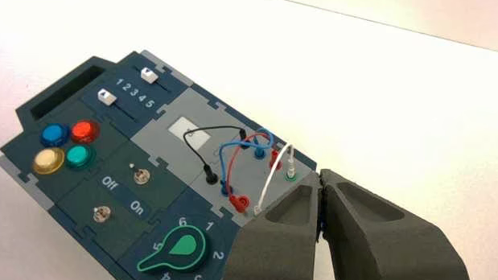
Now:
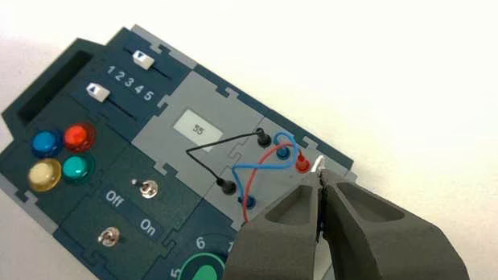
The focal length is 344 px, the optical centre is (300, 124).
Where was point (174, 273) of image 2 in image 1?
[156, 247]
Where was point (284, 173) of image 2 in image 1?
[259, 169]
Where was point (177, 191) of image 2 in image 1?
[166, 180]
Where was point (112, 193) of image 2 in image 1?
[108, 178]
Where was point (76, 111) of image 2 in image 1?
[84, 111]
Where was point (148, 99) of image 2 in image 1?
[149, 106]
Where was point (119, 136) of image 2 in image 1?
[120, 133]
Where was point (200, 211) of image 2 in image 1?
[185, 196]
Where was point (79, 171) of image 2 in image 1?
[80, 159]
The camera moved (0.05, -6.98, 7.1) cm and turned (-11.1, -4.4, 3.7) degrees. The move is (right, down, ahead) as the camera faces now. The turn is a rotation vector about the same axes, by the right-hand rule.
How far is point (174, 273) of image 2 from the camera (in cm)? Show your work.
Same point in image 1: (156, 247)
Lens distortion: small
Without the rotation = (156, 247) rotated by (11.1, 4.4, -3.7) degrees = (198, 181)
Disparity in y = 181 - 273 = -92 px
Pixels from centre = 181 - 124 = 57 px
Depth = (focal length * move down - pixels from centre * move ahead) / disparity = (344 * (-6.98) - 57 * 7.1) / (-92) = (-2401.12 - 404.7) / (-92) = -2805.82 / (-92) = 30.5 cm
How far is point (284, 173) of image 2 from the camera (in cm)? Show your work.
Same point in image 1: (259, 169)
Lens distortion: small
Without the rotation = (259, 169) rotated by (11.1, 4.4, -3.7) degrees = (287, 104)
Disparity in y = 104 - 173 = -69 px
Pixels from centre = 104 - 124 = -20 px
Depth = (focal length * move down - pixels from centre * move ahead) / disparity = (344 * (-6.98) - (-20) * 7.1) / (-69) = (-2401.12 - (-142)) / (-69) = -2259.12 / (-69) = 32.7 cm
